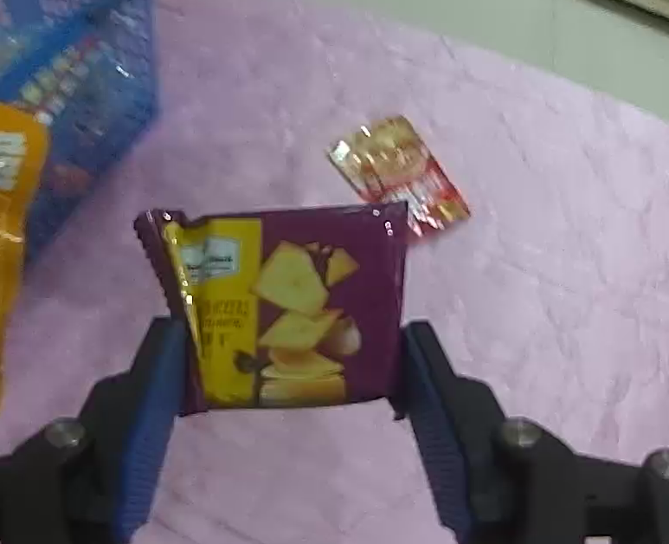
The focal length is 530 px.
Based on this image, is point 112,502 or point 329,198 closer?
point 112,502

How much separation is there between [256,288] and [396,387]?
3.8cm

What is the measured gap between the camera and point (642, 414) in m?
0.266

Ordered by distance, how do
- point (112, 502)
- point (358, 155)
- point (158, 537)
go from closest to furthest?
point (112, 502)
point (158, 537)
point (358, 155)

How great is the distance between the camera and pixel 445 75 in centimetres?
38.4

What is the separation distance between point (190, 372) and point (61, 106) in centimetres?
18.9

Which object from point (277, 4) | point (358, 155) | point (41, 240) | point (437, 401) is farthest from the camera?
point (277, 4)

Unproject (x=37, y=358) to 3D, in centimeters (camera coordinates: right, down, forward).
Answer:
(-15.7, 5.2, 25.2)

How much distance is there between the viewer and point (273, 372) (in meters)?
0.112

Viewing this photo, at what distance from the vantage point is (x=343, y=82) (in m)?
0.372

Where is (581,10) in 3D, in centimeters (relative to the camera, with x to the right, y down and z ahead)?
(68.4, -67.0, 119.1)

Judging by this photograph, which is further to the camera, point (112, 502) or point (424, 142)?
point (424, 142)

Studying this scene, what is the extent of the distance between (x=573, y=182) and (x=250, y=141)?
225 millimetres

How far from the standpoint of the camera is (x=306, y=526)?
0.228 meters

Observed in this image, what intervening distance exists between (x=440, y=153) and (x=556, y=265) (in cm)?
10.7

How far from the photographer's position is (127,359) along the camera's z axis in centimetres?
26.0

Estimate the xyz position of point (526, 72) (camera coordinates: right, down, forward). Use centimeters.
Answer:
(16.2, -15.8, 39.4)

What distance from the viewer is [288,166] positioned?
330 millimetres

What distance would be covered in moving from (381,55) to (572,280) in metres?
0.224

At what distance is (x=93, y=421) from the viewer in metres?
0.077

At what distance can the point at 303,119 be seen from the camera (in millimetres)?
351

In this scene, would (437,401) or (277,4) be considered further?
(277,4)

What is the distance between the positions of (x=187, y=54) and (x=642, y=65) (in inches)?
47.41
